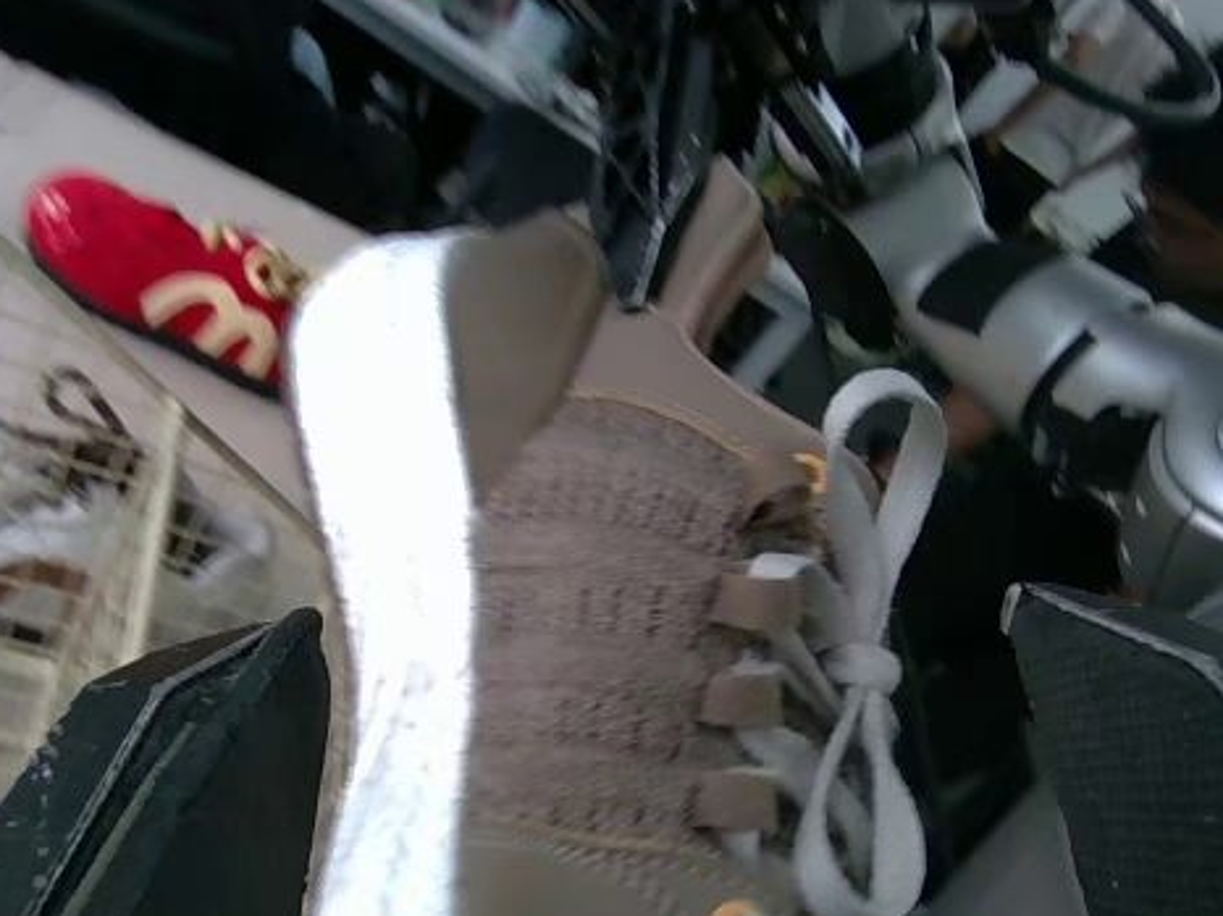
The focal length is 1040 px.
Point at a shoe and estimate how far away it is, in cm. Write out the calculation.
Location: (213, 292)
Edge pixels: (137, 333), (186, 219)
Apparent size = sqrt((186 - 137)**2 + (333 - 219)**2) = 124 px
Physical size ~ 5.9 cm
Distance = focal length * physical size / apparent size = 1040 * 5.9 / 124 = 49.5 cm
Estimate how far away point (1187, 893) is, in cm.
7.4
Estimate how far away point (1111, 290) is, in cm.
33.8
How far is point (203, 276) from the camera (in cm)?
48.0
